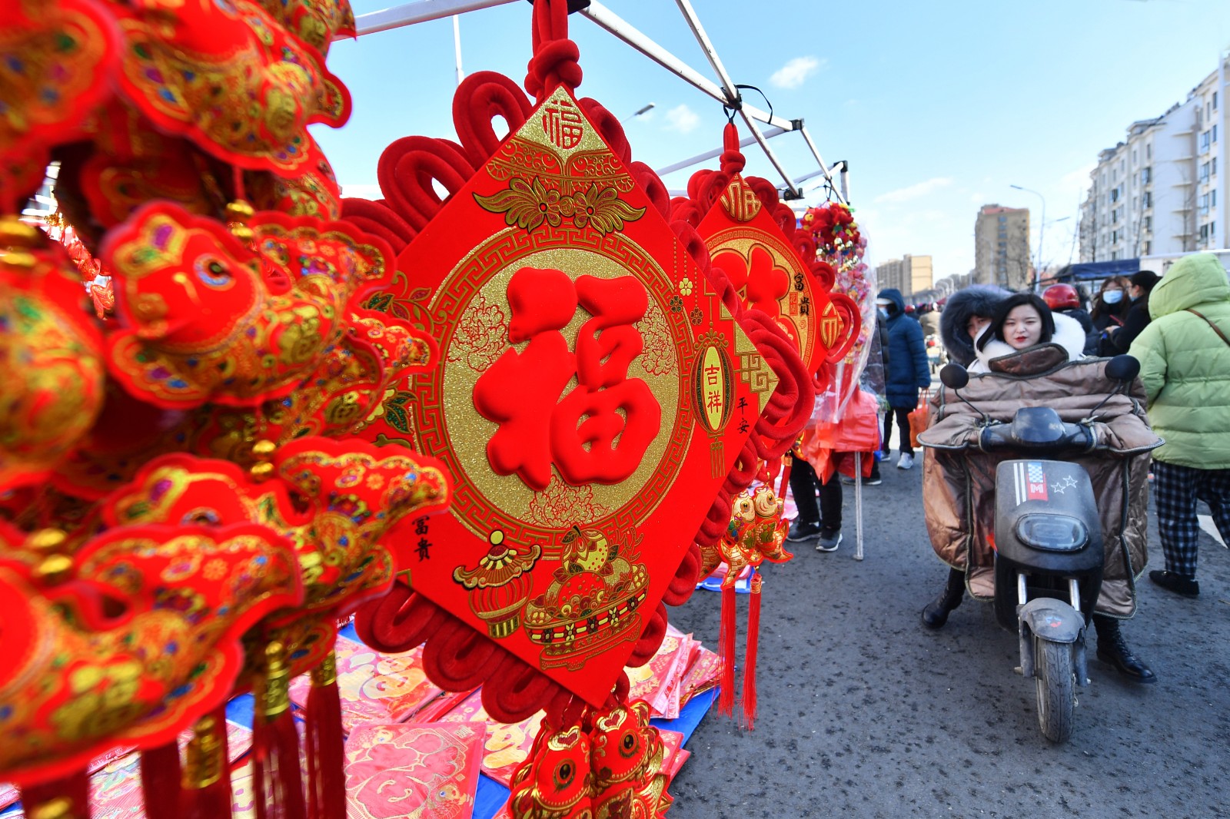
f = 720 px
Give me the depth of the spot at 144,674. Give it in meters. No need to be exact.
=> 0.44 meters
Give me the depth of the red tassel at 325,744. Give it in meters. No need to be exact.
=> 0.58 meters
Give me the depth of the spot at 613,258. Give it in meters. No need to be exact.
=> 0.77 meters
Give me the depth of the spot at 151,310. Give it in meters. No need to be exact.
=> 0.46 meters
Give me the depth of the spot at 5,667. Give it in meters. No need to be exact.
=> 0.41 meters
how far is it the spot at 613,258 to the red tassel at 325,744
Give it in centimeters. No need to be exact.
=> 53 centimeters
